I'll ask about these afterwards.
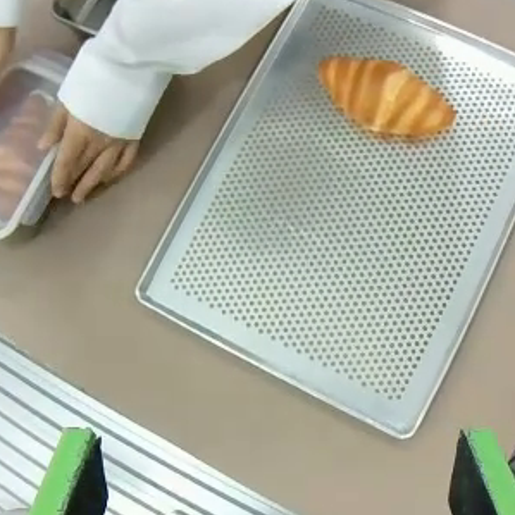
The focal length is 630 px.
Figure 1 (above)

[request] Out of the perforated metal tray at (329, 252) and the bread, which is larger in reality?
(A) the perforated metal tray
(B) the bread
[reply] (A)
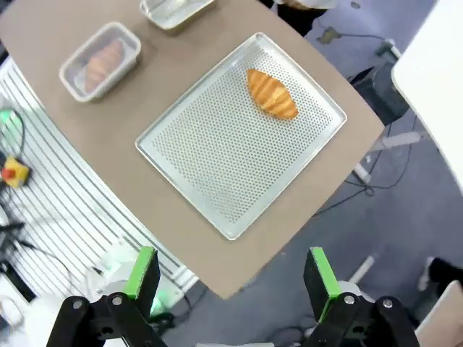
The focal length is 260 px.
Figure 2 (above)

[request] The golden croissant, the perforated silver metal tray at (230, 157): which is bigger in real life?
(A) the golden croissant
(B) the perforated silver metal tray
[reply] (B)
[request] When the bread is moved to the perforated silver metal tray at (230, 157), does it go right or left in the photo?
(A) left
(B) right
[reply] (B)
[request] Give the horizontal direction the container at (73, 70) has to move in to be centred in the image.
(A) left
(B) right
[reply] (B)
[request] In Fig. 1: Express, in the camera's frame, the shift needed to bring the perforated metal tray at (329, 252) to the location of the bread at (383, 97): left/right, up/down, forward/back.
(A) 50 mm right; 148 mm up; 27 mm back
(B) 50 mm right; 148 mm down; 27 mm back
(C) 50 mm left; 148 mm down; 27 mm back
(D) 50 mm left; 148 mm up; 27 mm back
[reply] (A)
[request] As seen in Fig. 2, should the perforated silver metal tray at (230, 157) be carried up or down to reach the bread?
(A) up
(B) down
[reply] (A)
